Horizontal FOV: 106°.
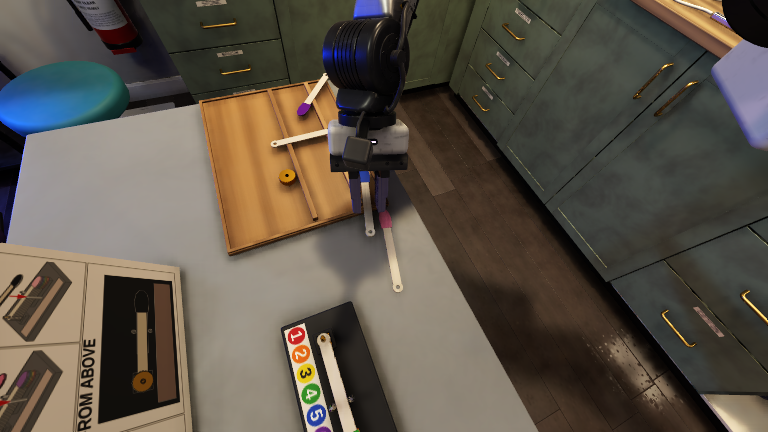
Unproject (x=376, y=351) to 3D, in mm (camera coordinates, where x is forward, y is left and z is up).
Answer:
(358, 9, -166)

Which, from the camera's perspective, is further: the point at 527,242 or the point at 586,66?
the point at 527,242

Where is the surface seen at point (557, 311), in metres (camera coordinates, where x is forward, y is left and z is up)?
(1.270, -0.755, -0.416)

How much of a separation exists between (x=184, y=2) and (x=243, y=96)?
849mm

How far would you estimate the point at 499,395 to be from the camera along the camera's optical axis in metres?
0.346

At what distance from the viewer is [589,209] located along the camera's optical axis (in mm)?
1224

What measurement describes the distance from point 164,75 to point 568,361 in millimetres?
2436

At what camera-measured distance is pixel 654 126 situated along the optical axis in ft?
3.058

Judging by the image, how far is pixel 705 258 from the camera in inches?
36.07

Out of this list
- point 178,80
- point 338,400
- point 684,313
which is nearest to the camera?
point 338,400

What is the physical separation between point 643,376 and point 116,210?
1.735m

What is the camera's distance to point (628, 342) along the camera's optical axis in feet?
4.038

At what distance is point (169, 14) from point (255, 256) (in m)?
1.171

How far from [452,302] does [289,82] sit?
142.0cm

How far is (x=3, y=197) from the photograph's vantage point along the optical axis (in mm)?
1299

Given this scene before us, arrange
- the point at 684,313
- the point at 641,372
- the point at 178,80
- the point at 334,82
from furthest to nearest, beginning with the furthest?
the point at 178,80 > the point at 641,372 > the point at 684,313 > the point at 334,82

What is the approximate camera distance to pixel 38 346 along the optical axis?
0.775 ft

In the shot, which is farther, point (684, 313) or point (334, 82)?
point (684, 313)

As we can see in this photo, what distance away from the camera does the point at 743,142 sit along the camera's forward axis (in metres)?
0.766

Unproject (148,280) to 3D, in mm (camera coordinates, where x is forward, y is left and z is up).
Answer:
(339, 273, -75)

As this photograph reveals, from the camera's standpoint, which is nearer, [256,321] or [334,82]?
[334,82]

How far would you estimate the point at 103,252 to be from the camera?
0.388 meters

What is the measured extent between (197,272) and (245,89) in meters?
1.273
